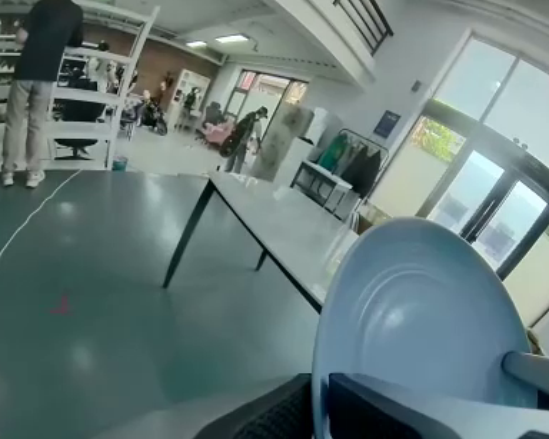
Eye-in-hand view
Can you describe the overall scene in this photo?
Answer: The photo shows a bright, busy indoor workspace with a green floor, a long light-topped table and tall windows on the right. A pale blue plate is close to the camera at the black gripper. People, shelving and a rack of hanging clothes can be seen further back.
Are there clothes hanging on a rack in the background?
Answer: Yes, there are.
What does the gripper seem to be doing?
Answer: It seems to be holding or handling a pale plate.
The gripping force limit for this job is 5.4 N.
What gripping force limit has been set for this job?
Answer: 5.4 N
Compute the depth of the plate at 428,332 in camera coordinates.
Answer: 0.13 m.
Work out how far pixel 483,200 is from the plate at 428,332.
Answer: 3.54 m.
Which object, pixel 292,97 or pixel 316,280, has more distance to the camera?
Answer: Pixel 292,97.
